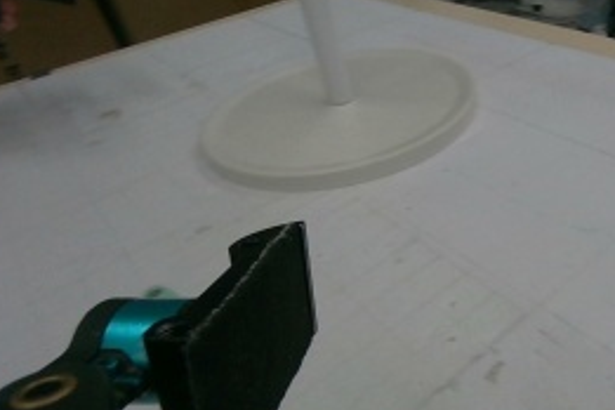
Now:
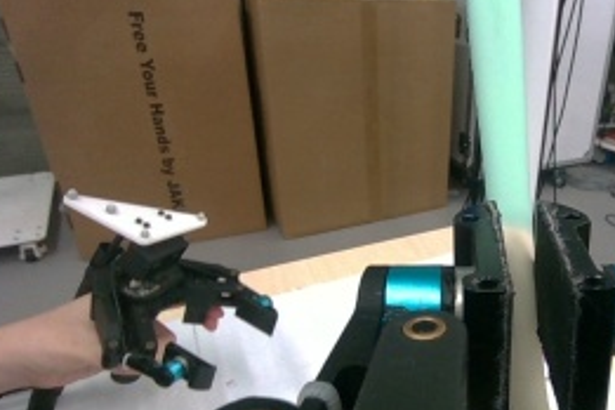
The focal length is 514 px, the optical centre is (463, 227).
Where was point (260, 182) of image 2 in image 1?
hidden
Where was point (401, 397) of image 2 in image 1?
on the gripper
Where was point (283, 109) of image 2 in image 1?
out of view
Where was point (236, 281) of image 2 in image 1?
out of view
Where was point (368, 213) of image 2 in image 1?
hidden
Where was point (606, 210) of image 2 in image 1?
hidden
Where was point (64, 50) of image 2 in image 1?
out of view
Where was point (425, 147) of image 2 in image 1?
out of view
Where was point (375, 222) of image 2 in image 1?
hidden
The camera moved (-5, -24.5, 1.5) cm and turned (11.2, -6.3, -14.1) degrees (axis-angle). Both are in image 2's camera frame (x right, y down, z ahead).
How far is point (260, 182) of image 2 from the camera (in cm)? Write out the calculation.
In image 1: hidden, so can't triangulate
Estimated depth ≈ 197.7 cm
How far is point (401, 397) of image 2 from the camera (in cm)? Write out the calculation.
In image 1: it moves with the camera, so can't triangulate
Estimated depth ≈ 5.4 cm
